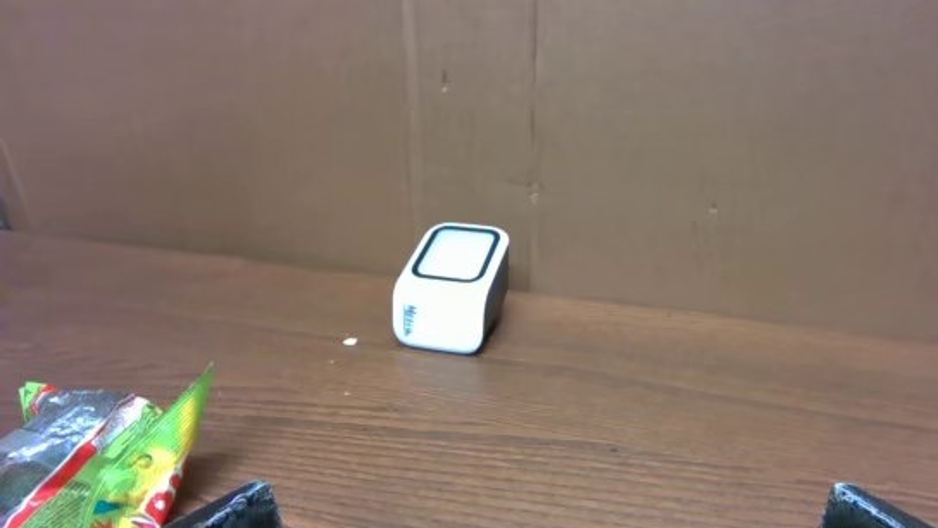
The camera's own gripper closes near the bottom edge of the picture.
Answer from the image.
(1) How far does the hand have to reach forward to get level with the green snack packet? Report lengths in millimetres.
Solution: 175mm more.
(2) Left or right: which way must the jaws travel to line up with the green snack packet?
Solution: The answer is left.
